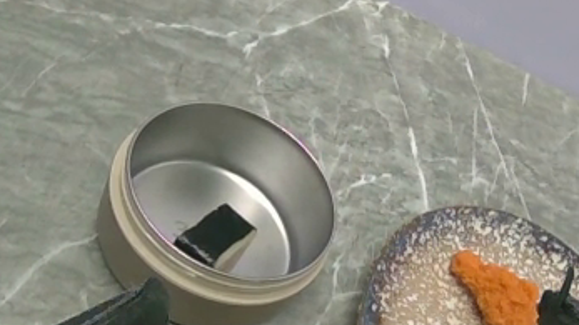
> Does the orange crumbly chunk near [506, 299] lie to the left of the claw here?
no
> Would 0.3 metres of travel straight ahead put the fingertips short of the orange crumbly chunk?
no
